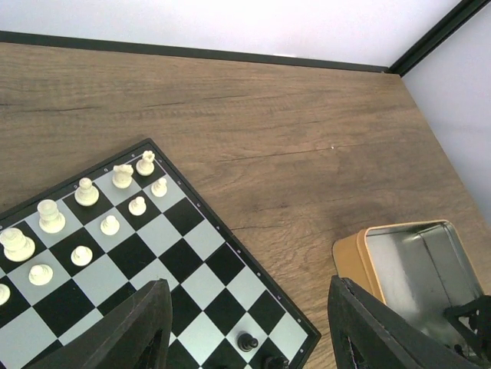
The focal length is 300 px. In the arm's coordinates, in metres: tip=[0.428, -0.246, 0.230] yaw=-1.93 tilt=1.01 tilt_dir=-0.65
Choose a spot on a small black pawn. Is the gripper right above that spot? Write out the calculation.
Small black pawn: pixel (246, 342)
Spot straight below the gripper: (150, 333)
Error right in the image ≈ 0.083 m
Error up in the image ≈ -0.006 m
Image right, in the arm's axes = (cos(yaw), sin(yaw)) = (cos(-1.93), sin(-1.93)) = (-0.352, -0.936)
Image up, in the arm's axes = (-sin(yaw), cos(yaw)) = (0.936, -0.352)
Move = error right × image right + error up × image up = 0.083 × (-0.352, -0.936) + (-0.006) × (0.936, -0.352) = (-0.035, -0.076) m
Target = tip + move = (0.428, -0.246) + (-0.035, -0.076) = (0.393, -0.322) m
Length of the move = √((-0.035)² + (-0.076)²) = 0.084 m
Lined up (within 0.02 m)? 0.084 ≥ 0.02, so no
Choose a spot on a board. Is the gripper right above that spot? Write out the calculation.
Board: pixel (225, 297)
Spot straight below the gripper: (150, 333)
Error right in the image ≈ 0.064 m
Error up in the image ≈ 0.032 m
Image right, in the arm's axes = (cos(yaw), sin(yaw)) = (cos(-1.93), sin(-1.93)) = (-0.352, -0.936)
Image up, in the arm's axes = (-sin(yaw), cos(yaw)) = (0.936, -0.352)
Move = error right × image right + error up × image up = 0.064 × (-0.352, -0.936) + 0.032 × (0.936, -0.352) = (0.007, -0.071) m
Target = tip + move = (0.428, -0.246) + (0.007, -0.071) = (0.435, -0.317) m
Length of the move = √(0.007² + (-0.071)²) = 0.071 m
Lined up (within 0.02 m)? 0.071 ≥ 0.02, so no
